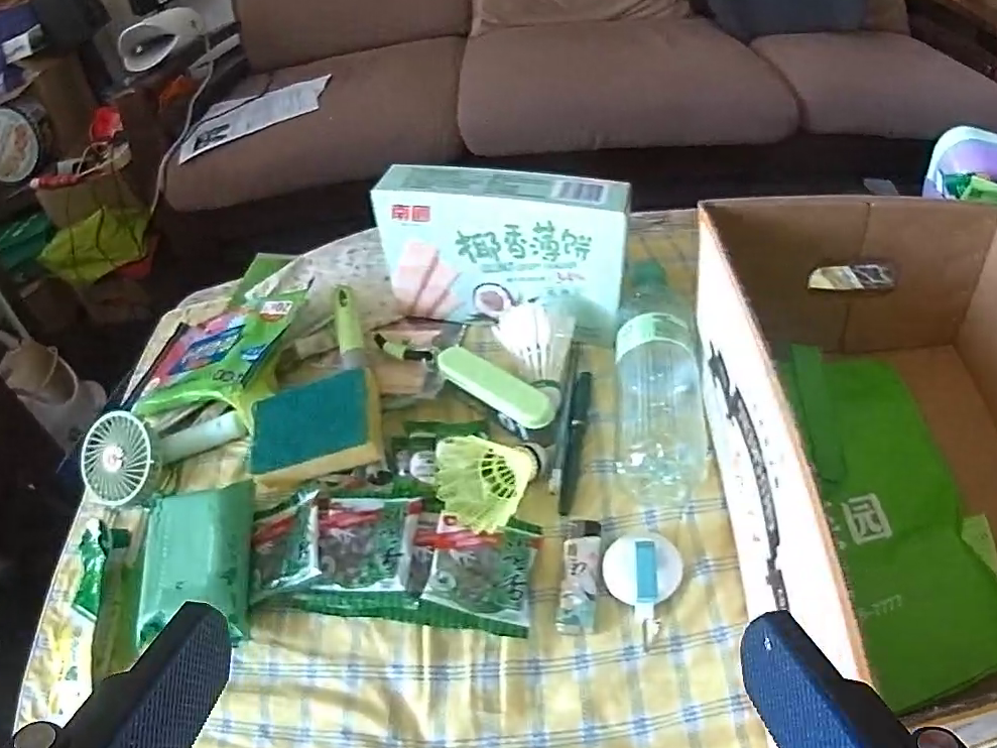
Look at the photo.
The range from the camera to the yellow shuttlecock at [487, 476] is 415 millimeters.
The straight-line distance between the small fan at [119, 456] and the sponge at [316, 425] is 196 millimeters.
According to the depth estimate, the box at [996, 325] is 376 millimeters from the camera.
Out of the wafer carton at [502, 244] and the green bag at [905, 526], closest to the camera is the green bag.
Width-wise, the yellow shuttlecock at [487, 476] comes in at 61 millimeters.
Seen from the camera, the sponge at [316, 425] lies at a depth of 445 millimeters.
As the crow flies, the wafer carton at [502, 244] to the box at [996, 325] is 419 millimeters.
